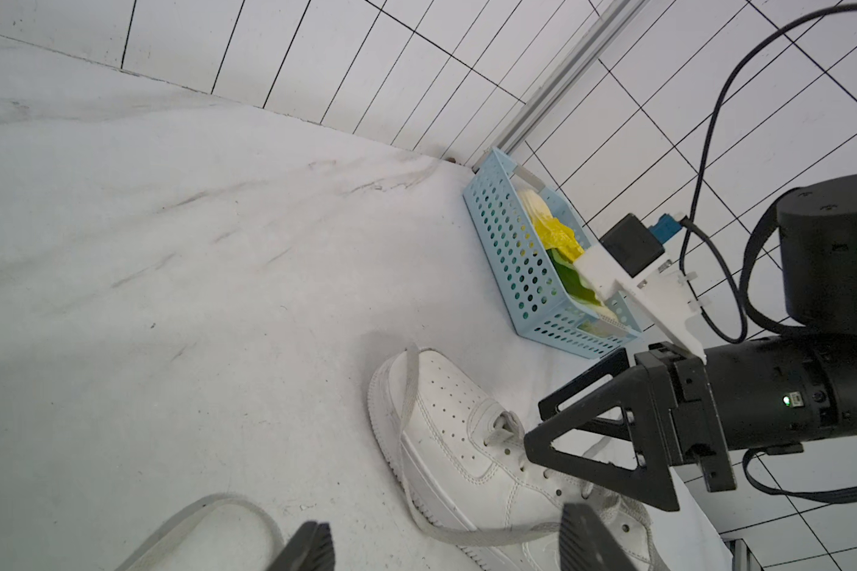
Query: fingertips to the pale blue perforated plastic basket at pixel (551, 318), forward component along the gripper's pointing direction only?
1) 236 mm
2) 551 mm
3) 361 mm
4) 154 mm
Result: 3
Query: fingertips to the shoe at pixel (490, 501), forward component along the gripper's pointing direction only?
1) 232 mm
2) 28 mm
3) 56 mm
4) 114 mm
Result: 4
Query: What's the sideways correction so the jaws line up with the shoe at pixel (490, 501)?
1) 42 mm to the left
2) 42 mm to the right
Result: 2
Query: Would you need to slide right to line up with the pale blue perforated plastic basket at pixel (551, 318)?
1) Yes
2) No
Result: 1
